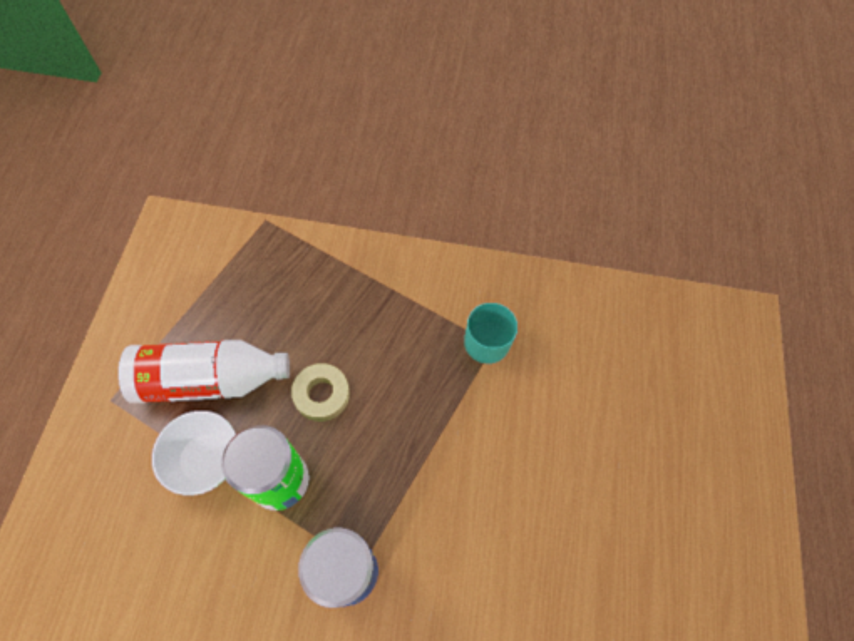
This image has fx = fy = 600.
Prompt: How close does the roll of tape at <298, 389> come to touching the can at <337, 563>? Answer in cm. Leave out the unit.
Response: 13.7

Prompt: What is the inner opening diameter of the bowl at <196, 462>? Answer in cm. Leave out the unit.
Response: 8.8

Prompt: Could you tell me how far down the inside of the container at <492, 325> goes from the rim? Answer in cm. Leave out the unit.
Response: 5.0

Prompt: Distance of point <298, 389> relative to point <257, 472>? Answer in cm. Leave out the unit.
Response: 15.6

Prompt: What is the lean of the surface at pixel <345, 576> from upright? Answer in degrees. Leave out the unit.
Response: 90

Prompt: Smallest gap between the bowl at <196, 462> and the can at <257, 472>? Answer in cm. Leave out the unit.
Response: 1.3

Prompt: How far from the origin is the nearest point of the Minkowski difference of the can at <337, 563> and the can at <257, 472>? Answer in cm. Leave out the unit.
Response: 6.0

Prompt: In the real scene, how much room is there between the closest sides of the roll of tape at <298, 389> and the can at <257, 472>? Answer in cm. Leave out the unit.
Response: 4.4

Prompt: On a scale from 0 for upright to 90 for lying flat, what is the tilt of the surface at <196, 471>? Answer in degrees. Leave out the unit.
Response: 88

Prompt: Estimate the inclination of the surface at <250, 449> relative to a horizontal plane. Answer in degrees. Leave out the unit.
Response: 0

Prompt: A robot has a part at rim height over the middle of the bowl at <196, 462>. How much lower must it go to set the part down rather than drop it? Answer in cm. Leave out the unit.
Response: 3.2

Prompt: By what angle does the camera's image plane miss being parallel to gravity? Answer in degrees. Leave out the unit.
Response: 65

